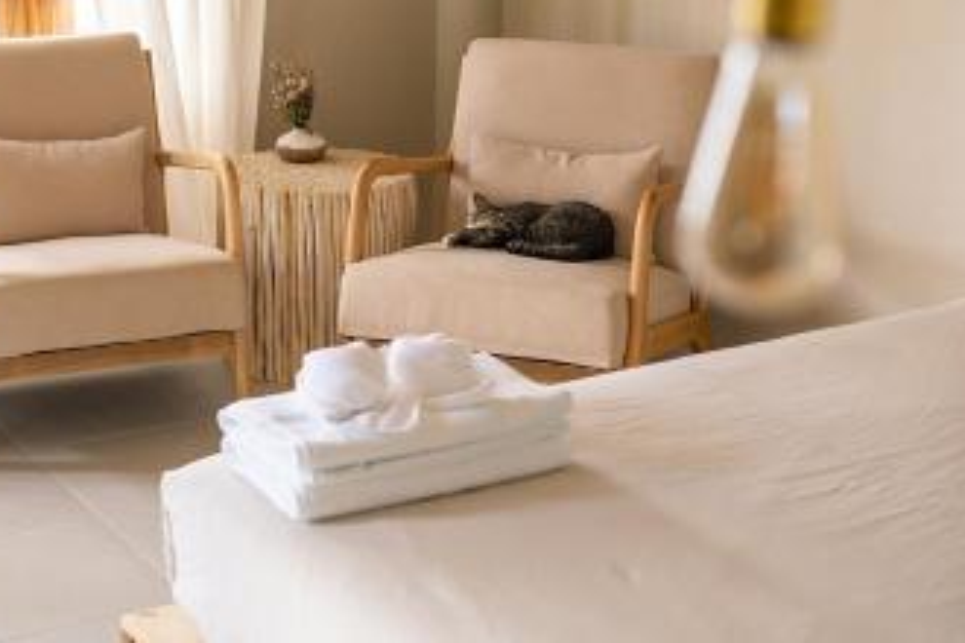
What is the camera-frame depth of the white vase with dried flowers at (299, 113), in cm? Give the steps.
Edge pixels: (296, 66), (301, 164)
Real span across the line of sight: about 25.1 cm
Apparent span = sqrt((301 - 296)^2 + (164 - 66)^2) = 98 px
Focal length: about 1710 px
Depth = focal length * real span / apparent span = 1710 * 25.1 / 98 = 438.0 cm
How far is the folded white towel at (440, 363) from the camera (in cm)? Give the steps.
Edge pixels: (386, 371), (481, 371)
Real span across the line of sight: about 12.5 cm
Apparent span = 481 - 386 = 95 px
Depth = focal length * real span / apparent span = 1710 * 12.5 / 95 = 225.0 cm
